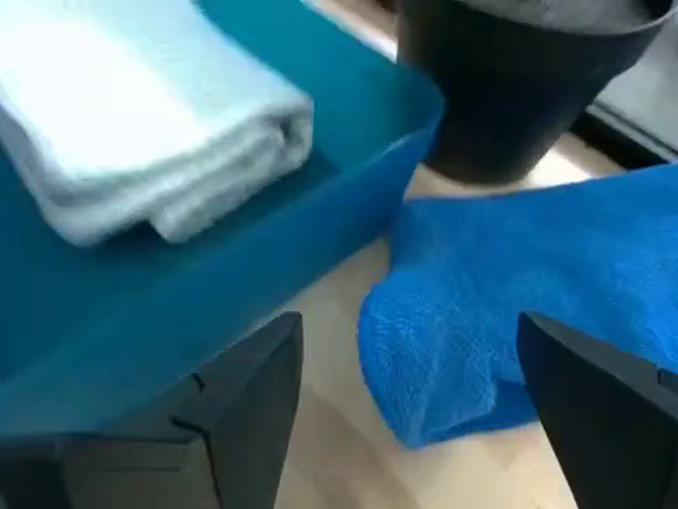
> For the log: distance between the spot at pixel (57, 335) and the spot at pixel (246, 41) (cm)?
About 17.3cm.
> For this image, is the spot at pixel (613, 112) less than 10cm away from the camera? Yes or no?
No.
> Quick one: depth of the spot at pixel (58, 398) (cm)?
About 12.7cm.
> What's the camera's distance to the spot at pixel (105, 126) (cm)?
About 19.4cm.
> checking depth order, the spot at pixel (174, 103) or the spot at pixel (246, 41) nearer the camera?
The spot at pixel (174, 103).
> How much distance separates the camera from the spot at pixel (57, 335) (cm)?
About 17.8cm.
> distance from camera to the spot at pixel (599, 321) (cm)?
About 18.1cm.
